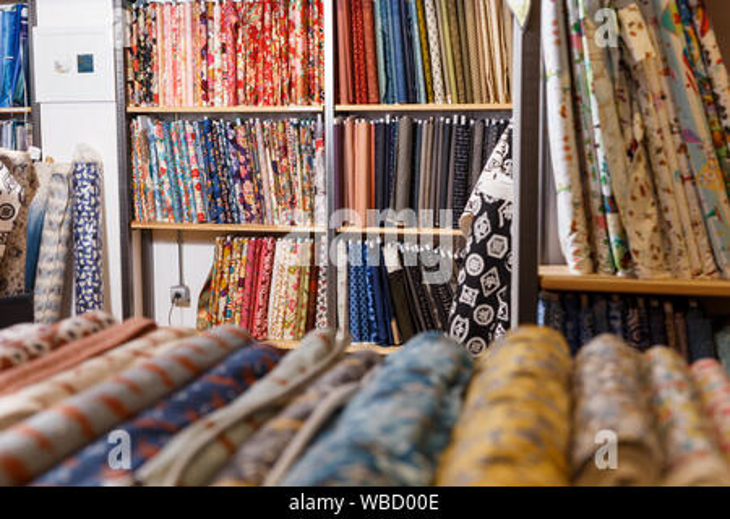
range to the teal floral fabric roll at (x=393, y=422) = 2.29 metres
the rolled textile on rack at (x=167, y=419) z-depth = 2.39 metres
further back: point (x=21, y=344) or point (x=343, y=445) = point (x=21, y=344)
depth to the beige fabric roll at (x=612, y=416) = 2.30 metres
the beige fabric roll at (x=612, y=416) to the teal floral fabric roll at (x=393, y=422) straight line = 0.41 metres
point (x=151, y=435) z-depth = 2.35 metres
point (x=502, y=445) observed depth = 2.21 metres
